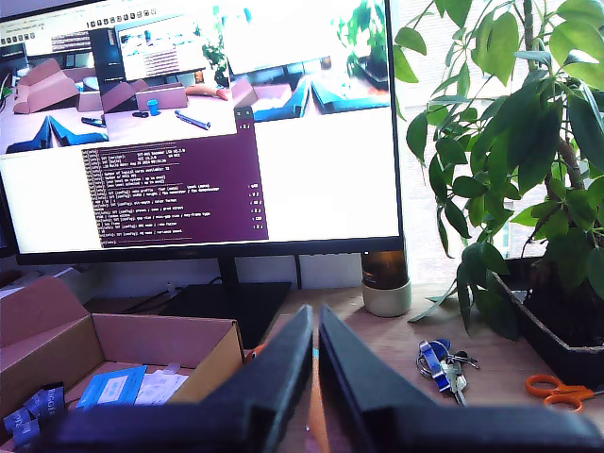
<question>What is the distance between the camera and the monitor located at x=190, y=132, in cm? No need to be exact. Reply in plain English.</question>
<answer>It's roughly 57 cm from the lens.</answer>
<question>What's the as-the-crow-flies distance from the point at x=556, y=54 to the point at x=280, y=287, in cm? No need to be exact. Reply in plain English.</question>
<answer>About 51 cm.</answer>
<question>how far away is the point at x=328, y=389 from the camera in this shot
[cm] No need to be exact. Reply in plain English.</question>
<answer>I'd say 10 cm.</answer>
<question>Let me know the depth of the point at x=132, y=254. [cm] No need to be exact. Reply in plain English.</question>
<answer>The point at x=132, y=254 sits about 64 cm away.</answer>
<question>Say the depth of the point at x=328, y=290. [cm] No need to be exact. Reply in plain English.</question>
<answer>Somewhere near 73 cm.</answer>
